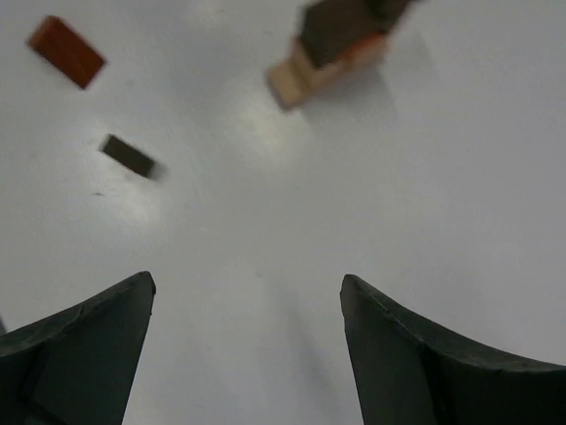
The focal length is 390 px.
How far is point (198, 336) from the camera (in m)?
0.293
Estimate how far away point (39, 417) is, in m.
0.076
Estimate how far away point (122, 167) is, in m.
0.293
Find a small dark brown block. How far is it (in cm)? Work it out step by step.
Position in the image: (126, 154)
Opposite edges: (105, 142), (152, 171)
Apparent span = sqrt((152 - 105)^2 + (171 - 142)^2) = 55 px
Actual span: about 4.1 cm
Depth = focal length * actual span / apparent span = 390 * 4.1 / 55 = 29.1 cm
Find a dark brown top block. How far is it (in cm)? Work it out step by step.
Position in the image: (53, 39)
Opposite edges: (39, 28), (95, 73)
Apparent span = sqrt((95 - 39)^2 + (73 - 28)^2) = 72 px
Actual span: about 5.5 cm
Depth = focal length * actual span / apparent span = 390 * 5.5 / 72 = 29.8 cm
